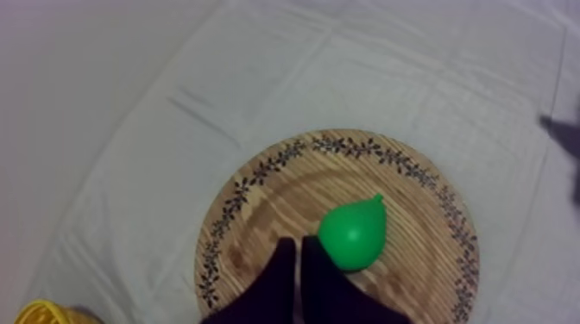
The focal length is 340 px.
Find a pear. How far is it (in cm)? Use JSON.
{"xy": [353, 235], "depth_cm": 32.6}
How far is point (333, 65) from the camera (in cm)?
46.1
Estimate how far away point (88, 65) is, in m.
0.382
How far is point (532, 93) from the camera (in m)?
0.372
